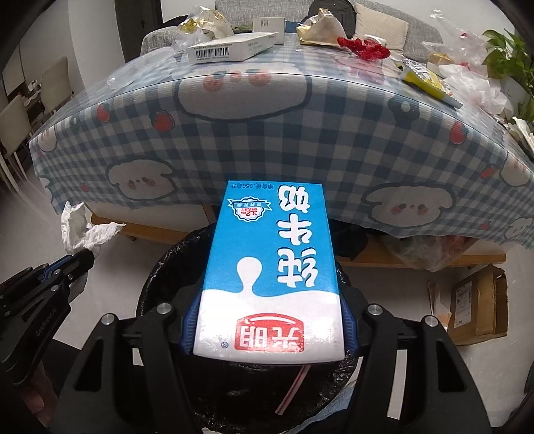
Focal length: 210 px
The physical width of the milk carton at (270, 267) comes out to 62mm.
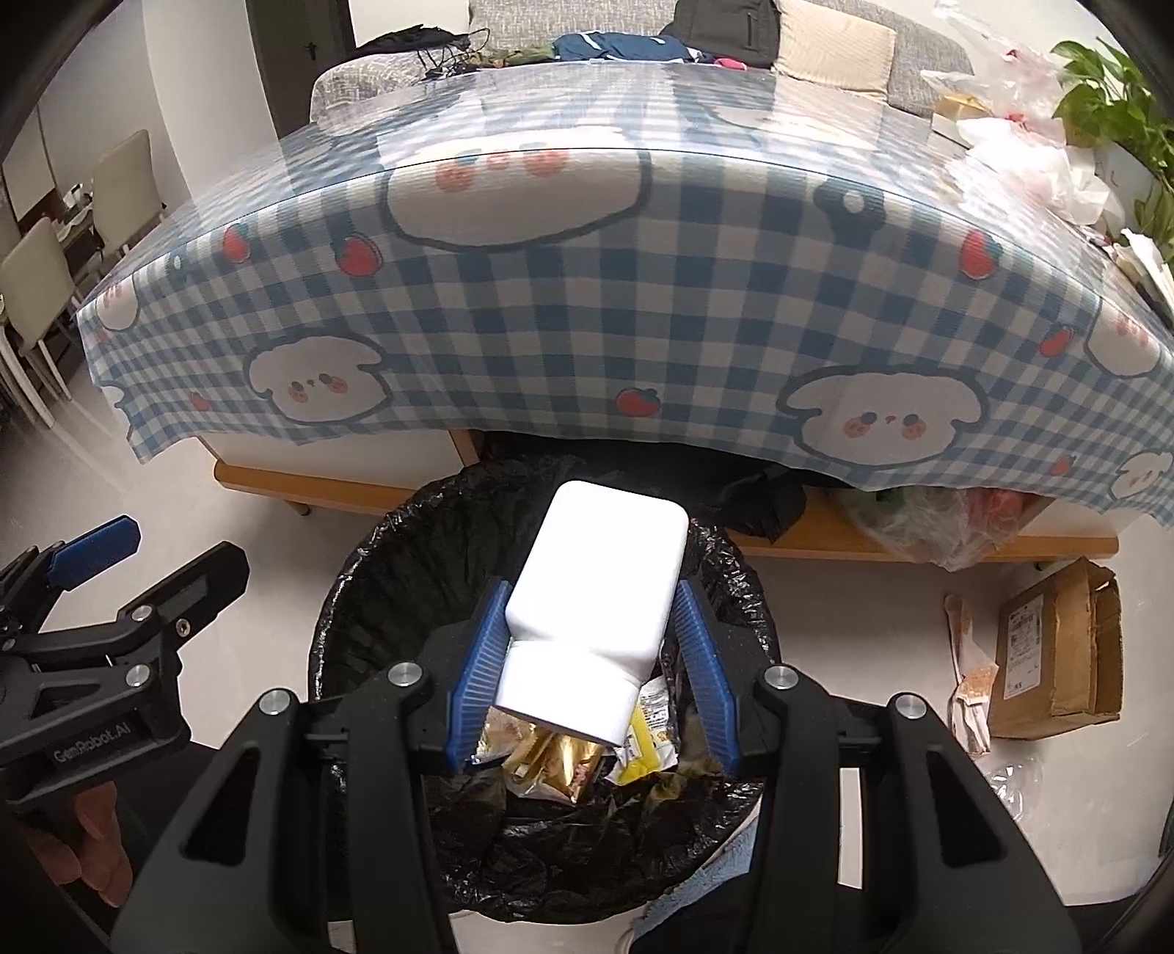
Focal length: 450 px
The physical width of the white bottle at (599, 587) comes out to 39mm.
